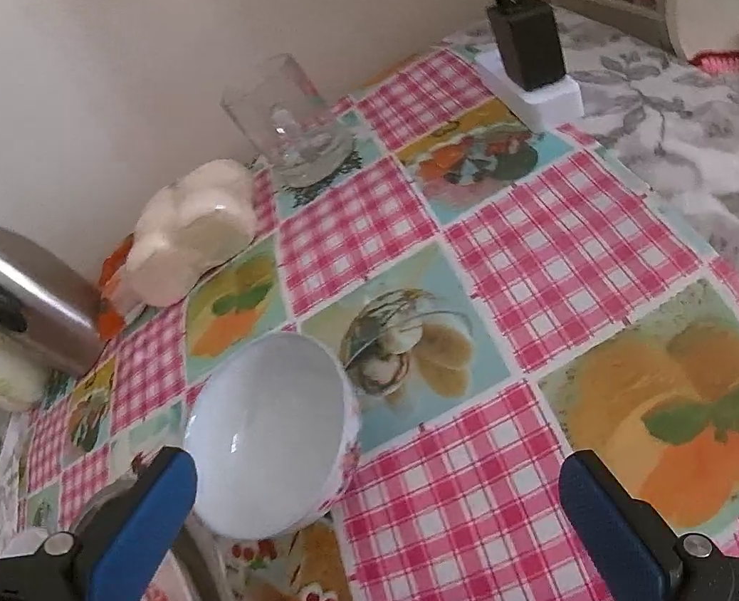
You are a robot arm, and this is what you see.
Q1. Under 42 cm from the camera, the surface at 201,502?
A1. yes

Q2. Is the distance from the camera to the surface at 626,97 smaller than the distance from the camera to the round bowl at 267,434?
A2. no

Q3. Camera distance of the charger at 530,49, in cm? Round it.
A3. 26 cm

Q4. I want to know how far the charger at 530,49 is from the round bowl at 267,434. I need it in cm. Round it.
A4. 31 cm

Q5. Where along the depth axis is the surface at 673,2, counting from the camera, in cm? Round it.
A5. 24 cm

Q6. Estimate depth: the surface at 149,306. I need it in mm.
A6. 457 mm

